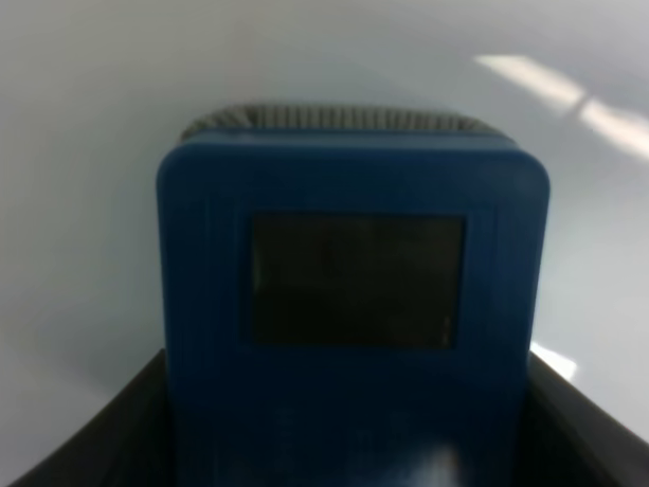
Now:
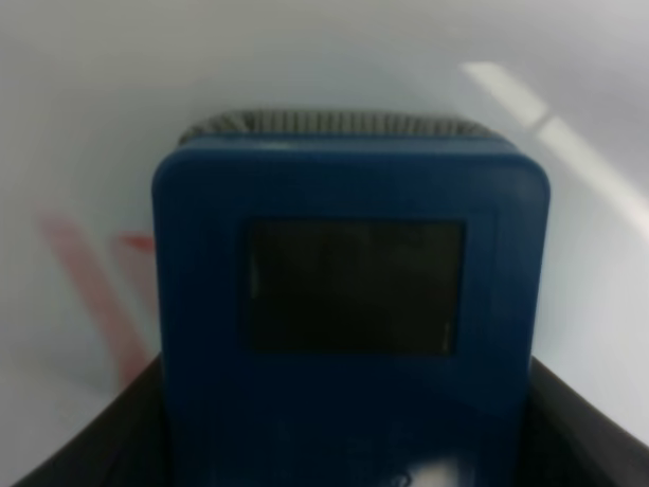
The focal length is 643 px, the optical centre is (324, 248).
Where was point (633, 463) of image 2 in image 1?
on the gripper
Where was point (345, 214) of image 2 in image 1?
moved
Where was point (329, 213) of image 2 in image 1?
moved
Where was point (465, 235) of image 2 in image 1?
moved
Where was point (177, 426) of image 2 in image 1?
moved
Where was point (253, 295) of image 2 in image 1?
moved
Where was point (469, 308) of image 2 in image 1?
moved
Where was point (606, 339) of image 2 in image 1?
out of view
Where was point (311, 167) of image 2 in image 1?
moved
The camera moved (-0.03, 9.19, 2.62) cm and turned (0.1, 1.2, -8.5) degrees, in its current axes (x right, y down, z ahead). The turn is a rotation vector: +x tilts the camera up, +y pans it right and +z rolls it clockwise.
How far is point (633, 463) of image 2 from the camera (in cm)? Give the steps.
Match in image 1: it moves with the camera, so can't triangulate
Estimated depth: about 8.0 cm
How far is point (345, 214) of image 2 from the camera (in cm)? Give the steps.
Match in image 1: it moved, so can't triangulate
Estimated depth: about 9.1 cm
